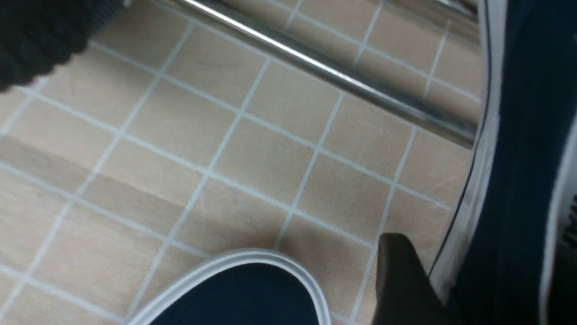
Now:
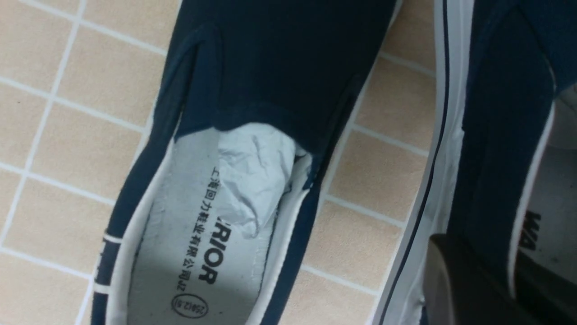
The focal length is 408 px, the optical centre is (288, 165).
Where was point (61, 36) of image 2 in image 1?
out of view
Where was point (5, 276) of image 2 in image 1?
out of view
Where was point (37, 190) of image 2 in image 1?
out of view
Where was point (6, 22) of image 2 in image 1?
out of view
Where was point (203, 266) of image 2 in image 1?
out of view
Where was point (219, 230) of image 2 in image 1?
out of view
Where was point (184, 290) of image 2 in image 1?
out of view
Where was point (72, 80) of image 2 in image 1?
out of view
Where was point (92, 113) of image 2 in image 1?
out of view
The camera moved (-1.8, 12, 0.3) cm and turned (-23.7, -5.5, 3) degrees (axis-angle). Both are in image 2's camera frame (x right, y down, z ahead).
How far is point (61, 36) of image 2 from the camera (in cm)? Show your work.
Same point in image 1: out of view, so can't triangulate
Estimated depth ≈ 19.2 cm
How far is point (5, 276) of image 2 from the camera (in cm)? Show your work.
Same point in image 1: out of view, so can't triangulate
Estimated depth ≈ 20.3 cm
